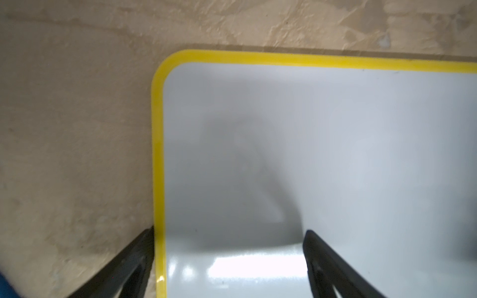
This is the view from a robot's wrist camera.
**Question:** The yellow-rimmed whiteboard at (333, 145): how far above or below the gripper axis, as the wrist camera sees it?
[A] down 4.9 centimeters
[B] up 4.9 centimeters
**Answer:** B

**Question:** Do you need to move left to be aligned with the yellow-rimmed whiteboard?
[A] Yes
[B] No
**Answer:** B

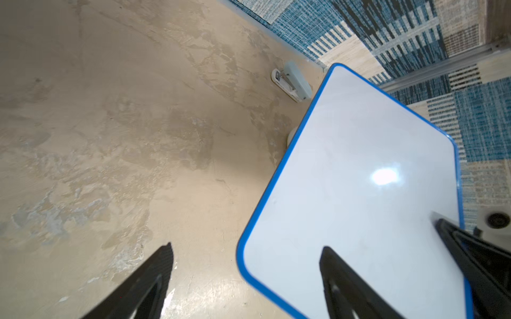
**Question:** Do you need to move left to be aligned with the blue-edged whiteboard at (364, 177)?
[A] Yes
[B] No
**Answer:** B

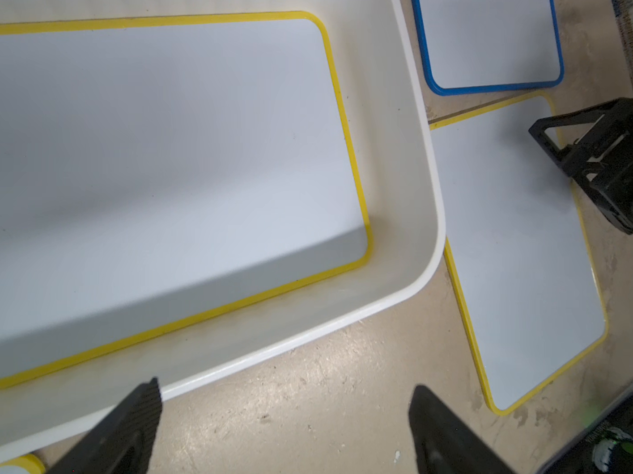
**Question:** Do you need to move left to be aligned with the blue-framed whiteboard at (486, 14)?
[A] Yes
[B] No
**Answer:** B

